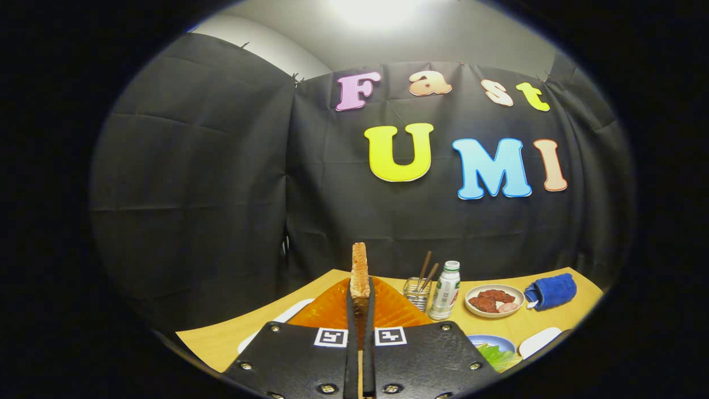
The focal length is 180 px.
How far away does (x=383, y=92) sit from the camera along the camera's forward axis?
840mm

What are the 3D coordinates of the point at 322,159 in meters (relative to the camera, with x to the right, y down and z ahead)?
(-0.158, -0.224, 0.881)

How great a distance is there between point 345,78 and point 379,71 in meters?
0.217

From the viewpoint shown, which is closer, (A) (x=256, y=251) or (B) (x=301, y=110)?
(A) (x=256, y=251)

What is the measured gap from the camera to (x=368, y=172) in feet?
2.707

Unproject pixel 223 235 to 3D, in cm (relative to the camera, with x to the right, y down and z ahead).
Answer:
(-54.0, 16.7, 60.0)

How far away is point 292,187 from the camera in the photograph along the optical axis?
3.032 feet

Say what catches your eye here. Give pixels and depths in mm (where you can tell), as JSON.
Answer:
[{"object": "wooden desk", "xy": [565, 318]}, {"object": "white bottle", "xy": [447, 291], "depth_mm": 348}, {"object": "rolled blue cloth", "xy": [551, 291]}, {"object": "orange mat", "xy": [331, 308]}]

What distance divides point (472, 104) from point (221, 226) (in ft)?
4.315

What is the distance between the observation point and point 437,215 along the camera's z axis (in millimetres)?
705

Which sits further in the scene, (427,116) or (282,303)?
(427,116)

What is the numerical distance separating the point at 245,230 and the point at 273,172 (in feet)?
1.157

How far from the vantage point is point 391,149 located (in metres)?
0.807

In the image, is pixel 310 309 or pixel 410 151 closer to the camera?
pixel 310 309

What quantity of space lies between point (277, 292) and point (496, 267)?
3.556ft

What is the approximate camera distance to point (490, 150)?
0.621 meters

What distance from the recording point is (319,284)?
2.097 ft

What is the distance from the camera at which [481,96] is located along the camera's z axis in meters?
0.623
